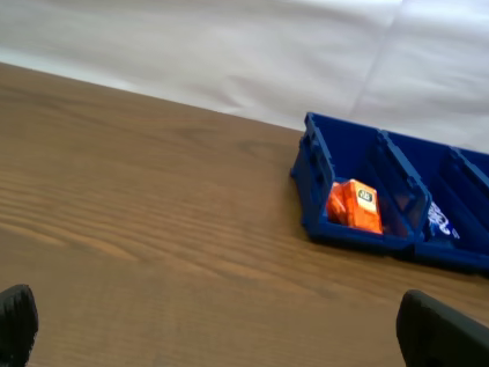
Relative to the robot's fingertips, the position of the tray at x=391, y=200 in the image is higher.
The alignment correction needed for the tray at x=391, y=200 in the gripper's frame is 0.18m right and 0.13m down.
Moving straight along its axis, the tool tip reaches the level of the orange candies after 0.27m.
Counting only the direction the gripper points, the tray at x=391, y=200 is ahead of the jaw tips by 0.29m.
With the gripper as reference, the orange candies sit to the right.
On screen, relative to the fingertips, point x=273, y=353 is lower.
